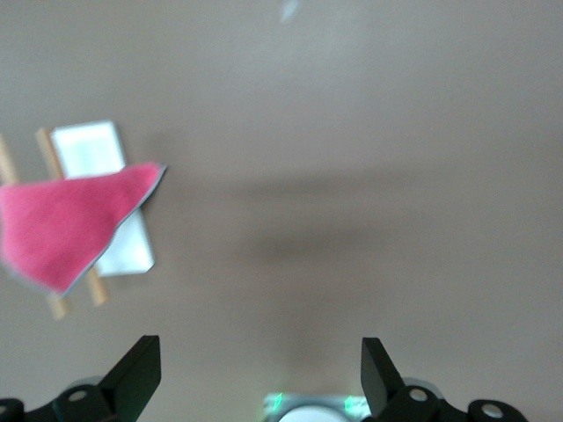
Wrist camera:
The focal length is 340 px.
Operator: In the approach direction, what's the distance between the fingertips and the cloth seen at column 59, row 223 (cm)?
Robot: 25.7 centimetres
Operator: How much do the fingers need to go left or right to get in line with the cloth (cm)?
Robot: left 26.8 centimetres
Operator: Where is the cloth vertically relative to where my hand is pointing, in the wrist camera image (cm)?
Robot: up 2.9 centimetres
